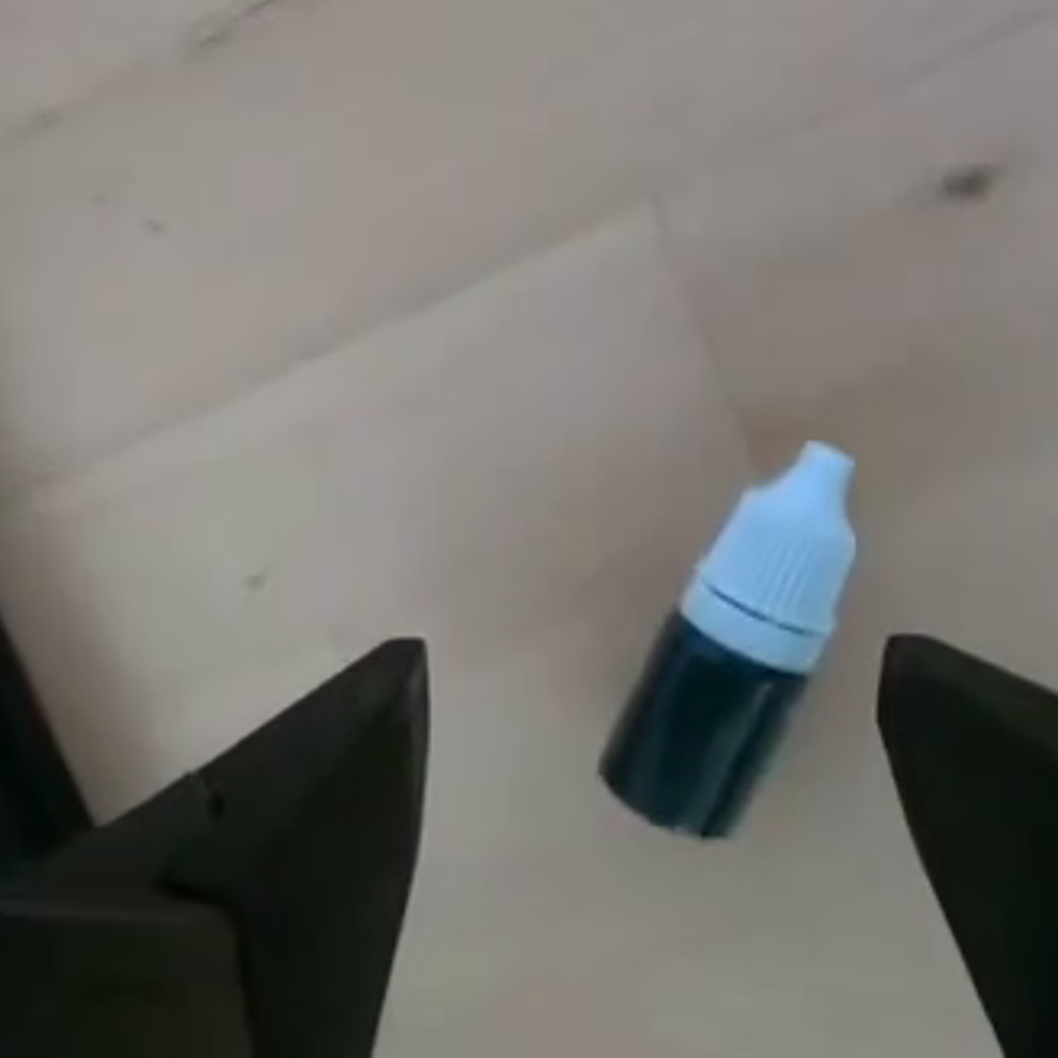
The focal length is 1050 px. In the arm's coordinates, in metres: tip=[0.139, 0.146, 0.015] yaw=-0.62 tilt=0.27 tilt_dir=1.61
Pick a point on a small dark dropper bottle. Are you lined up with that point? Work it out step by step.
Small dark dropper bottle: pixel (731, 689)
Where the gripper would land: (669, 599)
Gap right in the image: about 0.008 m
Gap up in the image: about -0.011 m
Image right, in the arm's axes = (cos(yaw), sin(yaw)) = (cos(-0.62), sin(-0.62)) = (0.814, -0.581)
Image up, in the arm's axes = (-sin(yaw), cos(yaw)) = (0.581, 0.814)
Move = gap right * image right + gap up * image up = 0.008 * (0.814, -0.581) + (-0.011) * (0.581, 0.814) = (0.000, -0.014) m
New position = tip + move = (0.139, 0.146) + (0.000, -0.014) = (0.139, 0.132) m
Length of the move = sqrt(0.000^2 + (-0.014)^2) = 0.014 m
Lined up (within 0.02 m)? 0.014 < 0.02, so yes
